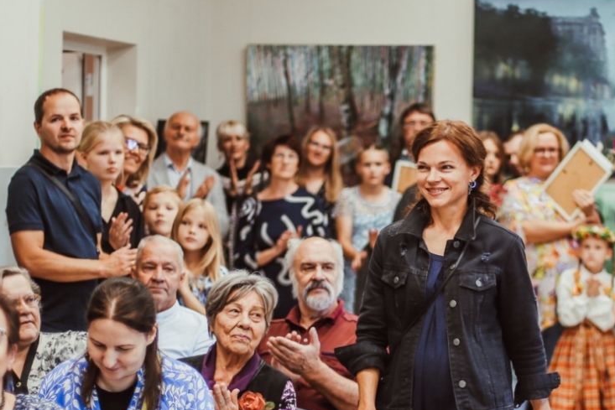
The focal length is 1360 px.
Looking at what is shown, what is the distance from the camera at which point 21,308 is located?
4310 mm

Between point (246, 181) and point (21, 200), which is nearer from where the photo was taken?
point (21, 200)

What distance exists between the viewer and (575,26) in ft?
31.9

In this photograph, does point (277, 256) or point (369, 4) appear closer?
point (277, 256)

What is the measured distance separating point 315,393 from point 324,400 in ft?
0.14

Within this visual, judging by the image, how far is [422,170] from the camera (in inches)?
149

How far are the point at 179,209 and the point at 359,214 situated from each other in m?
2.15

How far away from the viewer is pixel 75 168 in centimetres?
547

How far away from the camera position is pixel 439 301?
3.74m

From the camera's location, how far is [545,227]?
7.18 metres

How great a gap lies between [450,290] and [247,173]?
567 centimetres

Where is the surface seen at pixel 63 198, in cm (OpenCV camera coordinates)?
(-93, -2, 531)

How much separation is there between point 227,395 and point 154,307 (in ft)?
1.71

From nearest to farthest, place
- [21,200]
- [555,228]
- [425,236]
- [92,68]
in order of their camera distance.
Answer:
[425,236]
[21,200]
[555,228]
[92,68]

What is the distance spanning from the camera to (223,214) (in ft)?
26.5

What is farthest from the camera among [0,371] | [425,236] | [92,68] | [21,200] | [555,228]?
[92,68]

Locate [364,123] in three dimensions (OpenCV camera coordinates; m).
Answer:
(0.42, -0.59, 9.97)

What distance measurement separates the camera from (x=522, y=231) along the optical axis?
722 cm

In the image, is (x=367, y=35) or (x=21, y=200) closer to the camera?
(x=21, y=200)

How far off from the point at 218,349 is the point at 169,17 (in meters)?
5.63

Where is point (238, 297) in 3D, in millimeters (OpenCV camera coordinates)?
(-213, 287, 4250)

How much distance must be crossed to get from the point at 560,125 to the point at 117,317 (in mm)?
6727

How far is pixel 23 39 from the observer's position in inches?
238
